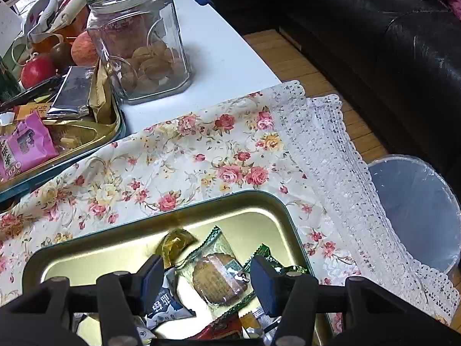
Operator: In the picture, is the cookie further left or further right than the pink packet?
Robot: right
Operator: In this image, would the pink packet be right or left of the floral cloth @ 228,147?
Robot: left
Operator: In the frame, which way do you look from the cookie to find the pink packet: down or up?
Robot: up
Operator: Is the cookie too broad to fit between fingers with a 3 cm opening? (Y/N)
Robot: Y
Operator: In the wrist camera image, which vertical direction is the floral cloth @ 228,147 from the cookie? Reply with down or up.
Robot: up
